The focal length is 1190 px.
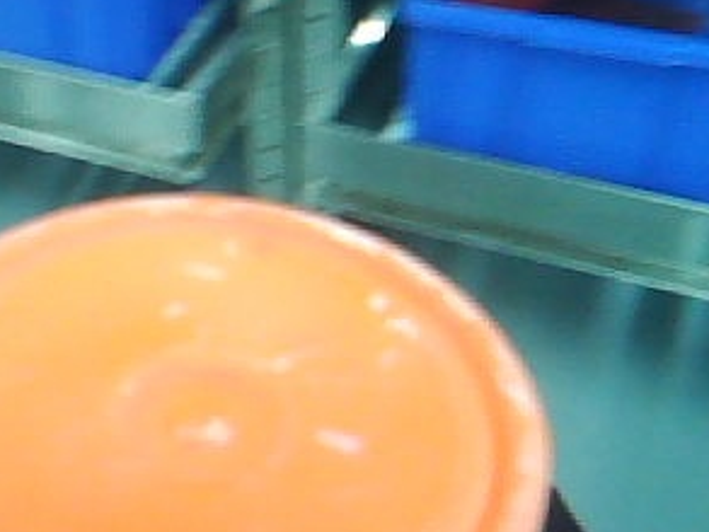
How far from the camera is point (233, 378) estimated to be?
3.40 inches

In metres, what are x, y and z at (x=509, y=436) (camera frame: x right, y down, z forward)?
(0.011, 0.012, 0.089)

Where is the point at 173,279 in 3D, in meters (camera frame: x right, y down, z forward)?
(-0.014, 0.001, 0.093)

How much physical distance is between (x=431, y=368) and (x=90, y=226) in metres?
0.029

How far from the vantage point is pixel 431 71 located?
3.539 feet

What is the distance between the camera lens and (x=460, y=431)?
0.288ft

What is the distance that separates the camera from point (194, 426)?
0.083m

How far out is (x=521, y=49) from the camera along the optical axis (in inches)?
44.38

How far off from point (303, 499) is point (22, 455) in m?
0.019

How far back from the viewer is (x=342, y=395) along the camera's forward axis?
88 mm

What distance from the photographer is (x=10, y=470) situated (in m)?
0.078

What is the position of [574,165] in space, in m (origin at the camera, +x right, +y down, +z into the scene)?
(0.176, -0.083, 1.029)

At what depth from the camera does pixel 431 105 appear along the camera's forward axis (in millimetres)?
1062

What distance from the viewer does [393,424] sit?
87 millimetres
